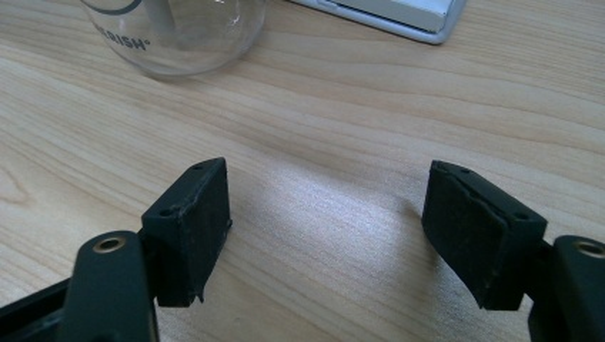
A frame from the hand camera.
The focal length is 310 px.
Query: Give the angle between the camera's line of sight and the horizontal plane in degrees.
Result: 62°
